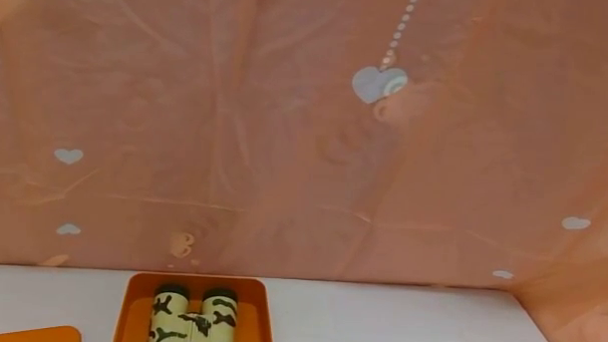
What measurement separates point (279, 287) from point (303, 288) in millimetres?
38

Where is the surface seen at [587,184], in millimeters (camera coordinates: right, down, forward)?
(315, 20, 596)

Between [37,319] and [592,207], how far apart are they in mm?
698

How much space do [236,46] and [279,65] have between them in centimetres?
5.0

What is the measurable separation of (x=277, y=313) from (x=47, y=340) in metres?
0.308

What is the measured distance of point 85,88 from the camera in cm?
46.2

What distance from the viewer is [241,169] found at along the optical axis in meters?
0.559

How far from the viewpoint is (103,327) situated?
0.560 m

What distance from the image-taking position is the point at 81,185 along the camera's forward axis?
545 mm

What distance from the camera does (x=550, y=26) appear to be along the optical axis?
0.486 metres

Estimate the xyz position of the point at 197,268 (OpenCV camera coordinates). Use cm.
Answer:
(-15.8, 16.3, 68.0)

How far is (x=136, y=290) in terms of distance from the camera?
589 millimetres

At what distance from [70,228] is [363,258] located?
1.368 feet

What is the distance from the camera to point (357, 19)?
19.00 inches

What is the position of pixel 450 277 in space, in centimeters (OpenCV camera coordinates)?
(22.1, 18.5, 76.1)

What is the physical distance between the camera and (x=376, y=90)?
0.540 m

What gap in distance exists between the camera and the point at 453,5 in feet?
1.592
